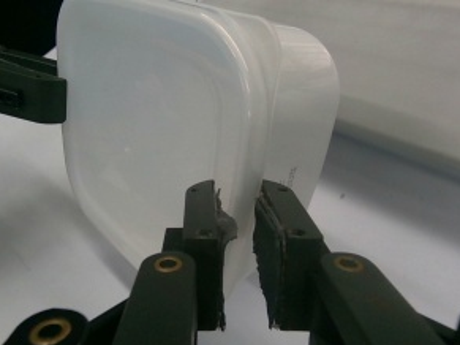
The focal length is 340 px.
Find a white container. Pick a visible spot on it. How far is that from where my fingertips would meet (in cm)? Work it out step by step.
Where the fingertips would meet: pixel (233, 209), depth ≈ 11.2 cm
White container: pixel (203, 94), depth ≈ 10.6 cm
Forward = object depth - fingertip depth = 10.6 - 11.2 = -0.6 cm
Right of the fingertips ≈ -1.0 cm
Down from the fingertips ≈ -3.6 cm
Straight-line distance = √(forward² + right² + down²) = √((-0.6)² + (-1.0)² + (-3.6)²) = 3.8 cm
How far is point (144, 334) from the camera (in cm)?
5.1
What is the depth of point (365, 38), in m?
0.267
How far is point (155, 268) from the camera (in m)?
0.068
